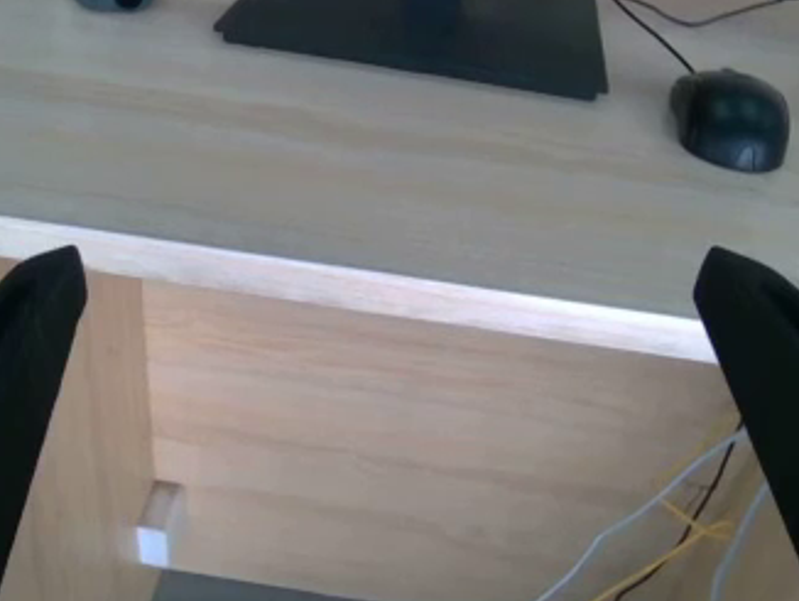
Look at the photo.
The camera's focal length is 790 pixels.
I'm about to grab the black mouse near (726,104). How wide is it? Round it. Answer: 6 centimeters
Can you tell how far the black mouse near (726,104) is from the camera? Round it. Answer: 37 centimeters
